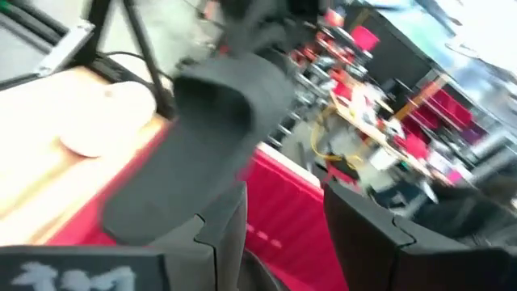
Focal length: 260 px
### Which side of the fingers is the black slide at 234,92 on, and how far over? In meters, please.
0.032 m to the left.

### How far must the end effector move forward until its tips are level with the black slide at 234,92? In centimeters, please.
About 13.2 cm along the axis.

